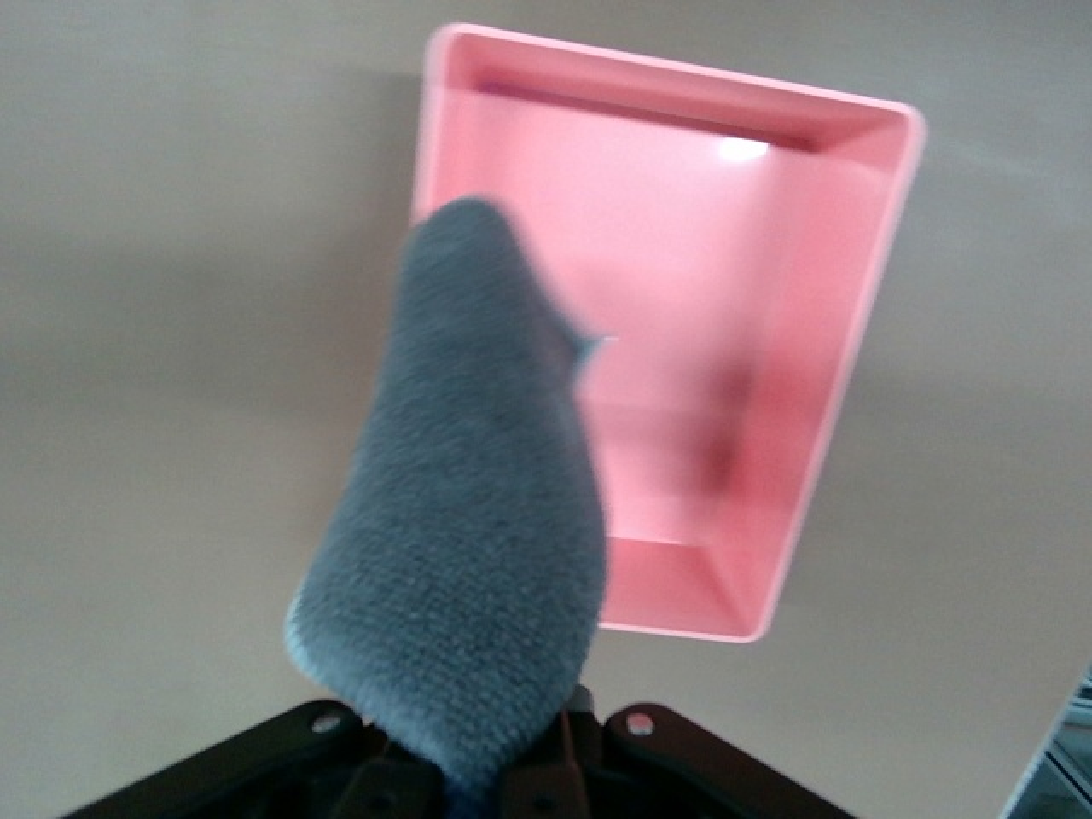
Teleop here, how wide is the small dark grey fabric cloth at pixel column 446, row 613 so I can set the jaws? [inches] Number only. 2.2
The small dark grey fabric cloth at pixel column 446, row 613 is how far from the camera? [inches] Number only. 4.4
